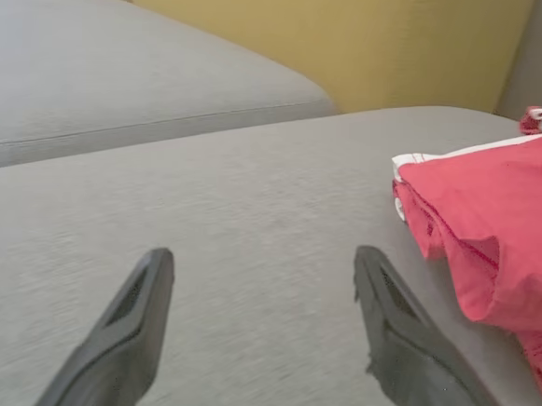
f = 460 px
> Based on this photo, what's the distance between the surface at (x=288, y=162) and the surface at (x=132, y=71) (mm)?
354 millimetres
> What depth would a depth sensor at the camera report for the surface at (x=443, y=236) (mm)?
203 millimetres
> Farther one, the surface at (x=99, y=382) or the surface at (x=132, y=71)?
The surface at (x=132, y=71)
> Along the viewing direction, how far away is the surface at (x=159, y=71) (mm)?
617 millimetres
